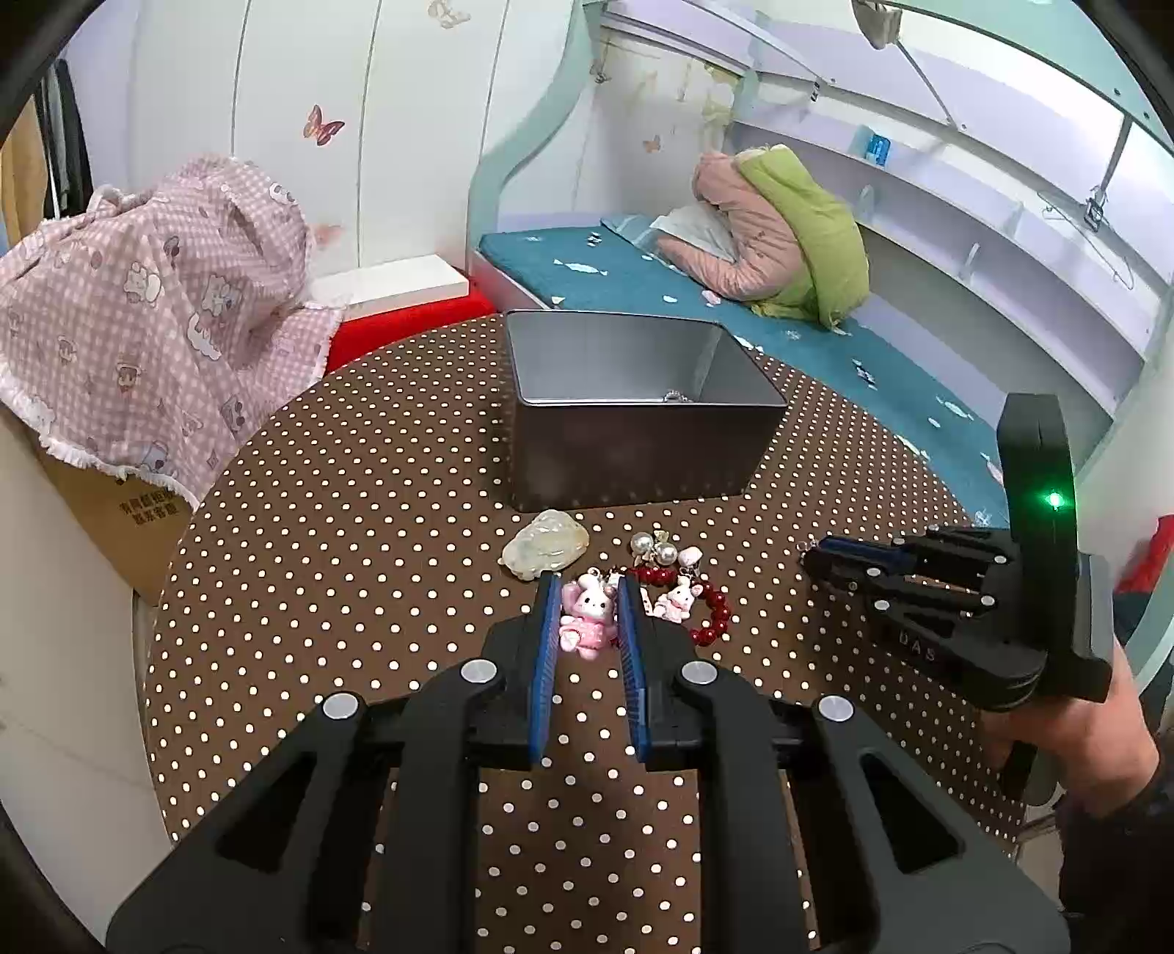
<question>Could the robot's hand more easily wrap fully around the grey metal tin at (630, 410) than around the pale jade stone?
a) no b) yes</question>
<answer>a</answer>
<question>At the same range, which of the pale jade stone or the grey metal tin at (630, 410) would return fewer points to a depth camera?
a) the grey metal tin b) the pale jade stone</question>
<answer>b</answer>
